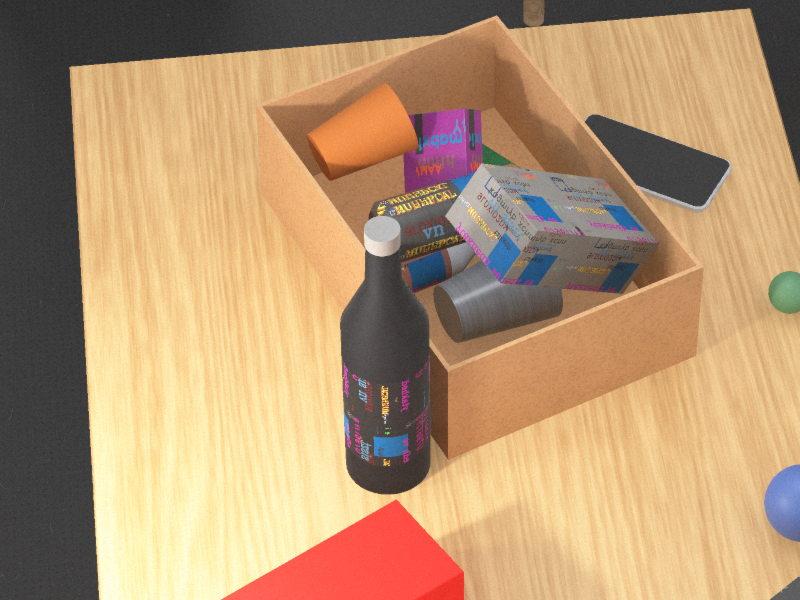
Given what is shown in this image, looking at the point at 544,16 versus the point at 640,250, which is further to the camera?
the point at 544,16

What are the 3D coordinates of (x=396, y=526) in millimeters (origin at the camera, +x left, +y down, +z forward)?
(3, 192, 2598)

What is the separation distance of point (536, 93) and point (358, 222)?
0.691ft

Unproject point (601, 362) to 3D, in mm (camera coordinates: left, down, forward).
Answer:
(-182, 56, 2765)

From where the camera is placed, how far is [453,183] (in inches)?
111.19

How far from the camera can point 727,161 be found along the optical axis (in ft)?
9.810

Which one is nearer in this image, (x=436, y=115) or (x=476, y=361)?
(x=476, y=361)

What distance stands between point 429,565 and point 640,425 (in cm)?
30.3

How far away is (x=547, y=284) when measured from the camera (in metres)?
2.745

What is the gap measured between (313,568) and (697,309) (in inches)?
18.02

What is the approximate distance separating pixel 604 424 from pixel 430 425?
0.158 metres

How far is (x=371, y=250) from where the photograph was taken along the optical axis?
2531 mm

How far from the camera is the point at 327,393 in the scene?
9.208 feet

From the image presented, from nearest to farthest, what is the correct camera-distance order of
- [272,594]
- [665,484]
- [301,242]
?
[272,594] → [665,484] → [301,242]

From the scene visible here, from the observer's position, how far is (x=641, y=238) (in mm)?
2788

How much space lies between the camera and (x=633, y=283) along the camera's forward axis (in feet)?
9.481

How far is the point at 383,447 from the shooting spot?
8.784 feet
